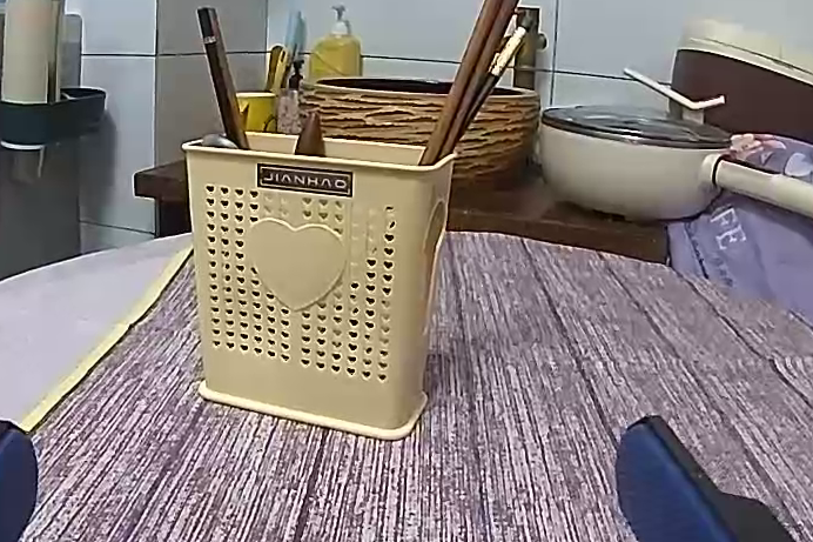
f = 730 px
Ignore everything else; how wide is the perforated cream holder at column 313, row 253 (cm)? 13 cm
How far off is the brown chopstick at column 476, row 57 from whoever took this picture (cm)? 39 cm
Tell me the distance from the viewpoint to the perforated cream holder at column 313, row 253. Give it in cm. 38 cm
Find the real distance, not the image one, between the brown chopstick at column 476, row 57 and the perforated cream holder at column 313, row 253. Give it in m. 0.14 m
